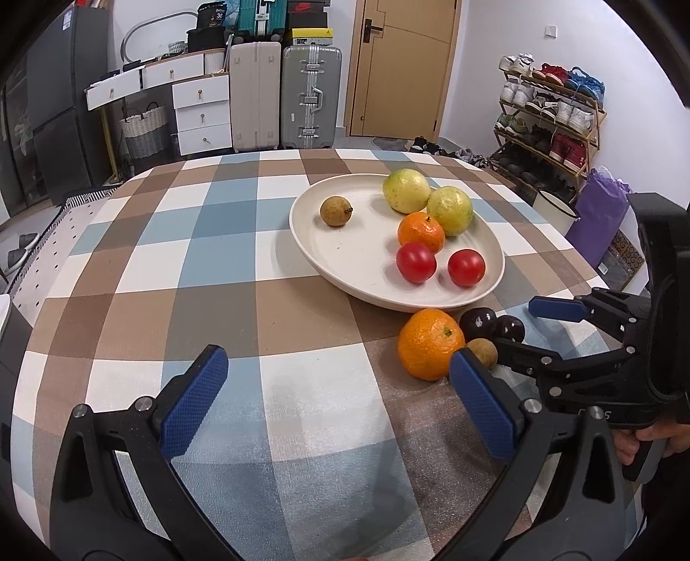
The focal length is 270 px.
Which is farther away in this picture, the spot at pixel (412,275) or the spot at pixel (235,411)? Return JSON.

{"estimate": "spot at pixel (412,275)"}

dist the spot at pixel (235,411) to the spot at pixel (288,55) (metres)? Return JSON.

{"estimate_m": 2.015}

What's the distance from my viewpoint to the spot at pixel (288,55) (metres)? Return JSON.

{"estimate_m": 1.365}

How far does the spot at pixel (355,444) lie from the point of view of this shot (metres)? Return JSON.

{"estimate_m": 0.140}

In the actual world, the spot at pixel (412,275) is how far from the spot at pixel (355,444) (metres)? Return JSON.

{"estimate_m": 0.151}

